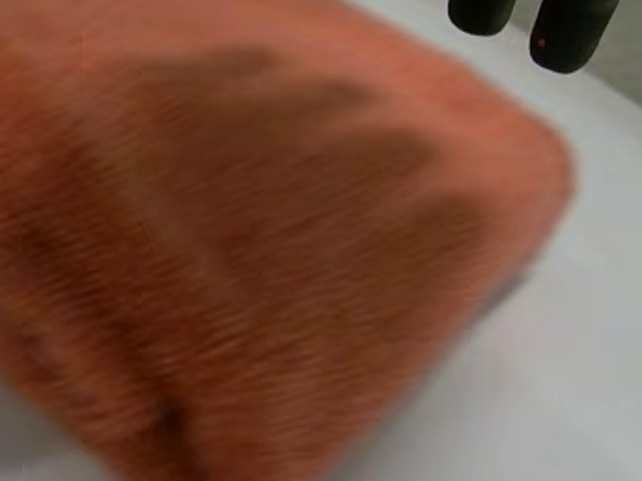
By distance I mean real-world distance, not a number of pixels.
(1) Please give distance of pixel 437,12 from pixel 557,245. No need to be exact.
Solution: 409 millimetres
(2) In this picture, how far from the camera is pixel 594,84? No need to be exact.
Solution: 702 millimetres
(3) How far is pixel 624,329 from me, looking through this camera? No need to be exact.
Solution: 292 millimetres
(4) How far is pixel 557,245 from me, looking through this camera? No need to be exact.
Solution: 326 millimetres
